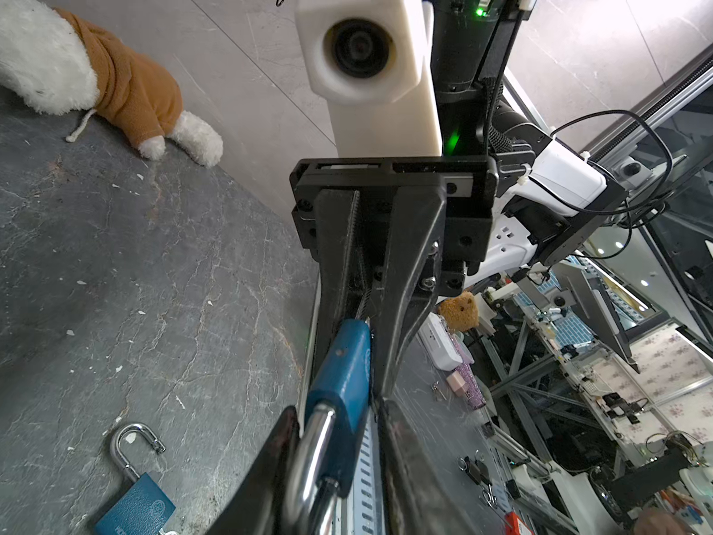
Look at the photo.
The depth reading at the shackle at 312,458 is 0.069 meters.
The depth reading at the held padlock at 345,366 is 0.088 meters.
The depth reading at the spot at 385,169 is 0.138 meters.
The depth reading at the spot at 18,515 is 0.174 meters.
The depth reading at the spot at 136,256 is 0.328 meters.
